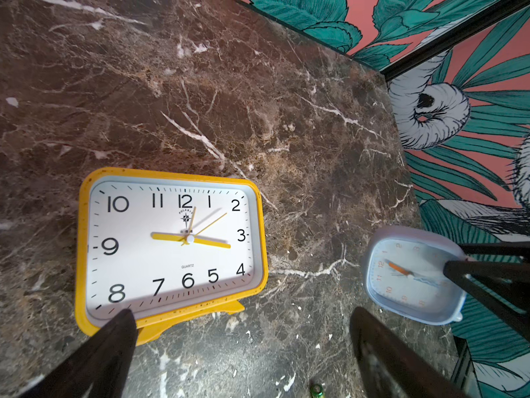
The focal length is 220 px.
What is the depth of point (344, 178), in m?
0.400
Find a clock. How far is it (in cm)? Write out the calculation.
Location: (172, 250)
Edge pixels: (77, 254), (266, 261)
Span in the image = sqrt((266 - 77)^2 + (261 - 254)^2) = 189 px
Physical span ≈ 14.4 cm
Distance = focal length * physical span / span in the image = 220 * 14.4 / 189 = 16.8 cm
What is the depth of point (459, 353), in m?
0.583
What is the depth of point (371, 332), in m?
0.080
